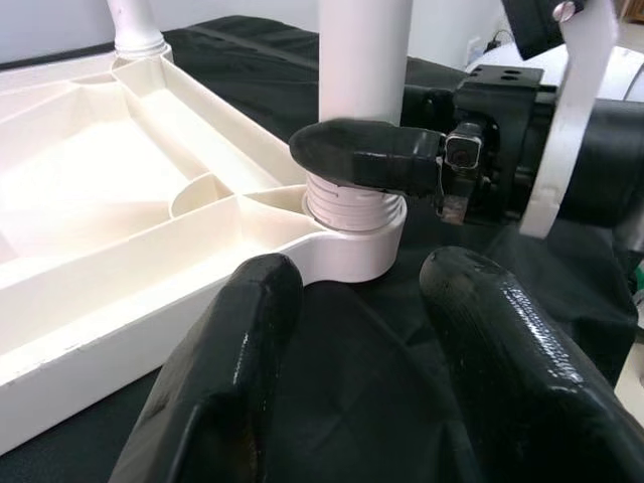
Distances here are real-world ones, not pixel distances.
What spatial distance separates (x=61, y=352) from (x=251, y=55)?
0.48m

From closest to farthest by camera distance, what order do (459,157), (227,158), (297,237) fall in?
(459,157), (297,237), (227,158)

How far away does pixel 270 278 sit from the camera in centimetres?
7.8

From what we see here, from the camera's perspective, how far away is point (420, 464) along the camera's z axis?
0.14m

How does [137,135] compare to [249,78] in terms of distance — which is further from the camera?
[249,78]

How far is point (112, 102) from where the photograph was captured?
0.29m

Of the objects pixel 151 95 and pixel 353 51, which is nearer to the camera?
pixel 353 51

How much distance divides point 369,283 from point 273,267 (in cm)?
12.7

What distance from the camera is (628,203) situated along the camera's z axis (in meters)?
0.12

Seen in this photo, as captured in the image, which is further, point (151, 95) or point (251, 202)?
point (151, 95)

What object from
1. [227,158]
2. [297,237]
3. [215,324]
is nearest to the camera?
[215,324]

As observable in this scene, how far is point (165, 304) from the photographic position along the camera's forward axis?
0.460ft

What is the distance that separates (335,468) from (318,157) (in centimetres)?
10.8

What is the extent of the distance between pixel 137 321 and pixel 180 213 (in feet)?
0.26

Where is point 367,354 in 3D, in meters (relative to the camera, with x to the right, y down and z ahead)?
(0.018, 0.047, 0.174)

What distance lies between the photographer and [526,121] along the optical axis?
0.12m

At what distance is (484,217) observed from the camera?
0.15m

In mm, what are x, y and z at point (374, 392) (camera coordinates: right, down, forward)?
(19, 58, 161)

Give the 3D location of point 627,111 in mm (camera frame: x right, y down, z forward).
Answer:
(89, -39, 122)

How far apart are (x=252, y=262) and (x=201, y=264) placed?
114 millimetres

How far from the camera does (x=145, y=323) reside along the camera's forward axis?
13.9 centimetres

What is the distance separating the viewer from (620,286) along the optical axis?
0.676 feet

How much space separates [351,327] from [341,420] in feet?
0.14
